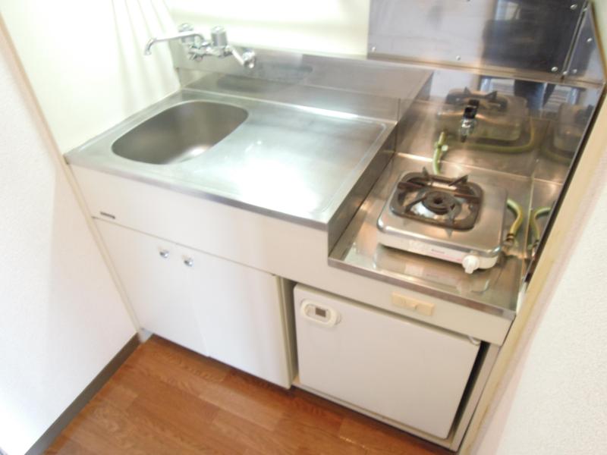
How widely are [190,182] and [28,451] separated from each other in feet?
3.59

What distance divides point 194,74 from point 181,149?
0.29 meters

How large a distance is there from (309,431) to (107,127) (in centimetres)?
126

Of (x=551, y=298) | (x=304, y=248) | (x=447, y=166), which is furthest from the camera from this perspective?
(x=447, y=166)

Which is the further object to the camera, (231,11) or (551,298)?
(231,11)

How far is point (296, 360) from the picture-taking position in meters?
1.58

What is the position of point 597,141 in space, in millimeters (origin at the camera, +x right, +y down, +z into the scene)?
(425, -124, 622)

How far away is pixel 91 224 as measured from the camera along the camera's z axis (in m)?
1.47

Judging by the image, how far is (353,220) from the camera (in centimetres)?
121

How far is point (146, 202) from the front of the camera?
129 centimetres

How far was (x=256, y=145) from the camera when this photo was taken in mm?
1362

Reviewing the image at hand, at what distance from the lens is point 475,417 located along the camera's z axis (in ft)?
3.95

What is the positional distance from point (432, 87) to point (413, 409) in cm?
98

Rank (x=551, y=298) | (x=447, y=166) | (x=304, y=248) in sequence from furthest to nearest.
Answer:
(x=447, y=166)
(x=304, y=248)
(x=551, y=298)

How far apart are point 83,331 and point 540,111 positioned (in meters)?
1.63

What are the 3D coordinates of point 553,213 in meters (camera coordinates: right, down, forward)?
(0.47, -0.03, 0.81)

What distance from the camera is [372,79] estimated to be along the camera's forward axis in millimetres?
1350

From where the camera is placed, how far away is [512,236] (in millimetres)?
1101

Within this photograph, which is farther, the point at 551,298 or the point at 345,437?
the point at 345,437

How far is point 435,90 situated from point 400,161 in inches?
10.3

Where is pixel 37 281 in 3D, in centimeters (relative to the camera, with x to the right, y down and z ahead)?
(-81, 17, 132)

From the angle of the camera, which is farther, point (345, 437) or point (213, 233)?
point (345, 437)

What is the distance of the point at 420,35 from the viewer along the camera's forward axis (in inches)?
49.2
